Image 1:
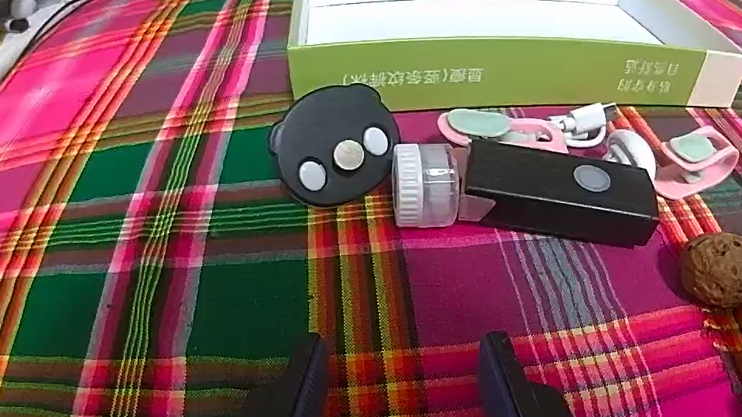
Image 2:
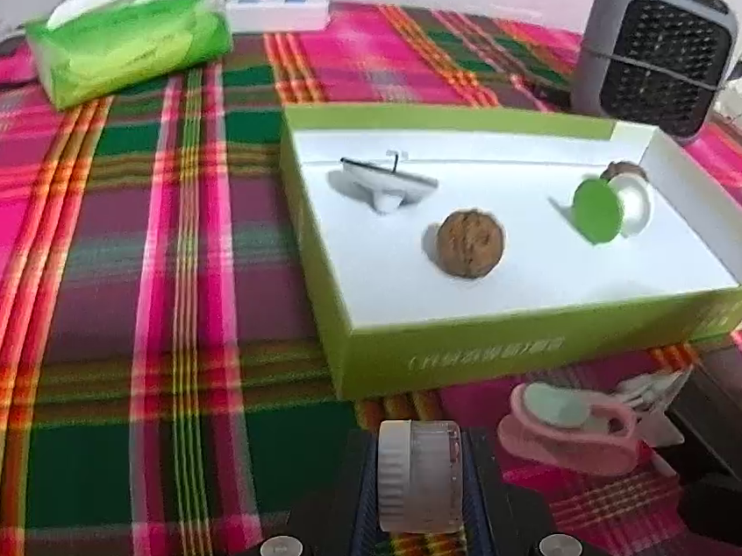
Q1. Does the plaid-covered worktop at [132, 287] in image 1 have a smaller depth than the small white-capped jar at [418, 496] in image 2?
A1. No

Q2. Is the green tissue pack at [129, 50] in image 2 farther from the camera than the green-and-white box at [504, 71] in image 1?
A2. Yes

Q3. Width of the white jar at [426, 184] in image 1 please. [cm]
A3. 2.0cm

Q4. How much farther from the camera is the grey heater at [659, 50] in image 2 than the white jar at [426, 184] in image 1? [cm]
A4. 18.1cm

